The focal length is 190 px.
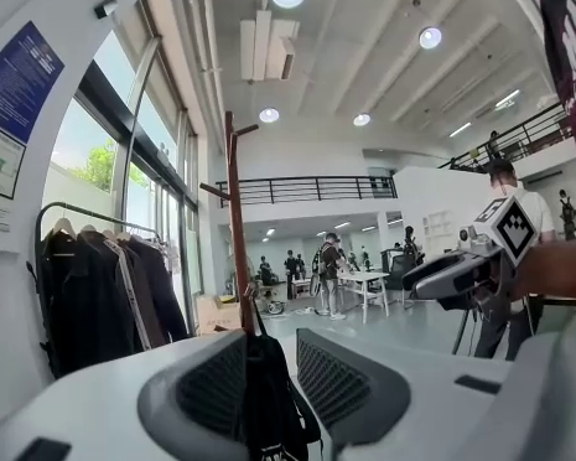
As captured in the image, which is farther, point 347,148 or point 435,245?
point 347,148

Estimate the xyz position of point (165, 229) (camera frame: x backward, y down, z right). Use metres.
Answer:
(-2.133, -0.022, -1.594)

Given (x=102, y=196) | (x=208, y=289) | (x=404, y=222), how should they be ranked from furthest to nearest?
(x=404, y=222), (x=208, y=289), (x=102, y=196)

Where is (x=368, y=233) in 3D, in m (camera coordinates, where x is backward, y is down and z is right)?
(-6.476, 0.093, 2.873)

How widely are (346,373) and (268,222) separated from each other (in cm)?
555.5

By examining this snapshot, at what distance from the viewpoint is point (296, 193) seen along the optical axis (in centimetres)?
572.5

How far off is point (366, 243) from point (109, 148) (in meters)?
6.871

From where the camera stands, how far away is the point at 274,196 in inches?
219.97

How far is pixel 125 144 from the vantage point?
1.305 meters

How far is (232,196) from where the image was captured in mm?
498

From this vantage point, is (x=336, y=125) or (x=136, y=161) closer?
(x=136, y=161)

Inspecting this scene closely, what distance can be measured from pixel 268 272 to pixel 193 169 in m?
3.772

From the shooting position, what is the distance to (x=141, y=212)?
5.536 ft

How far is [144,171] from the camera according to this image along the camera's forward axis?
1774mm

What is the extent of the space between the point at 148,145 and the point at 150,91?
3.975 feet

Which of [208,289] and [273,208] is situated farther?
[273,208]

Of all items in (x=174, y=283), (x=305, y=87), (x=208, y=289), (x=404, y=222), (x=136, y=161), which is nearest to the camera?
(x=136, y=161)

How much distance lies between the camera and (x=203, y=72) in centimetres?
271.2

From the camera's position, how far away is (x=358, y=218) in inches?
242.11

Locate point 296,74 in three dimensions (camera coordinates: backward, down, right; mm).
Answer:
(-4244, -4168, 323)

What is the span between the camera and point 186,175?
3615mm

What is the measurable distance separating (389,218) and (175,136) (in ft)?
22.396

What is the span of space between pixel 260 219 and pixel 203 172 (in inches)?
82.00
